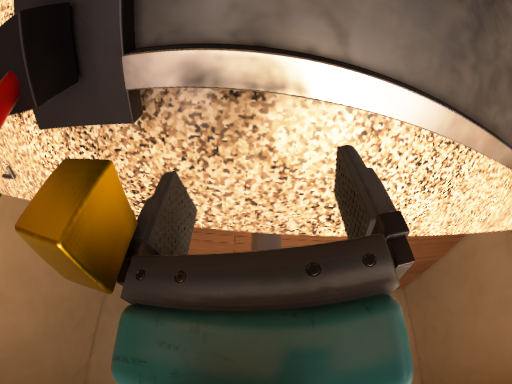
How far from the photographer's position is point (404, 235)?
0.217 ft

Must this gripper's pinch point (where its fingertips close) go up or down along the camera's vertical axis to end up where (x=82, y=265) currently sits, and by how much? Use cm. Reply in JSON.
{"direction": "down", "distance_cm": 3.0}

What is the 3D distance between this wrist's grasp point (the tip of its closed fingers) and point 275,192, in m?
0.112

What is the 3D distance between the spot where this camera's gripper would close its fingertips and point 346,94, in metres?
0.091

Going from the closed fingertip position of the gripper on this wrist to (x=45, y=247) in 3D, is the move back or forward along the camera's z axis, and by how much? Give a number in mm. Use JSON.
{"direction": "back", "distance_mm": 88}

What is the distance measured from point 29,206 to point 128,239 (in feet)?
0.157

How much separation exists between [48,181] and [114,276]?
0.047 meters

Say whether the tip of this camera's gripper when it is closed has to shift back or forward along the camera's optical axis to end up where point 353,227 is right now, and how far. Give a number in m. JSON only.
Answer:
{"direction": "back", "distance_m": 0.034}

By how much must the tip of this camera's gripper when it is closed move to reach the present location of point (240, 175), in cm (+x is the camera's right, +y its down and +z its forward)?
(-1.8, -1.1, 9.4)

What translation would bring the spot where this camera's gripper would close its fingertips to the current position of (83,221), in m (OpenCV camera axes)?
(-0.056, 0.016, -0.078)

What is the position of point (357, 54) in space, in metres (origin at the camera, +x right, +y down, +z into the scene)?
(0.078, -0.106, 0.130)

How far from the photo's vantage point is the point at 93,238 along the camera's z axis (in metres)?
0.058

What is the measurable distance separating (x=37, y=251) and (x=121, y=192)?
0.145ft

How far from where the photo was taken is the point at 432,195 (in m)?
0.242

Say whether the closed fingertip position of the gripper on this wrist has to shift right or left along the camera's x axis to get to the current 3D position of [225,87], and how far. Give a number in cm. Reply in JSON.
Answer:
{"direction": "left", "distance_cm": 2.3}

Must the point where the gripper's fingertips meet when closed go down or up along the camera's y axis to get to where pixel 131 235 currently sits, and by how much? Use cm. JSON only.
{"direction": "down", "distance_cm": 2.7}

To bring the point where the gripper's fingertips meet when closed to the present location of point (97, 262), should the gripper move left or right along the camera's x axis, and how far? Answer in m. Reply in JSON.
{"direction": "left", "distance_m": 0.058}

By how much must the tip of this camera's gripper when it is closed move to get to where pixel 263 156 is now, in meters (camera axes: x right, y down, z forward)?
(0.006, -0.028, 0.076)

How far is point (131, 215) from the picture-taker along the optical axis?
87 millimetres

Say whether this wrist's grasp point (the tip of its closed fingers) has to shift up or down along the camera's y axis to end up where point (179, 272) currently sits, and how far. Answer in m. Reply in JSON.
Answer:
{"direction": "down", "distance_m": 0.034}
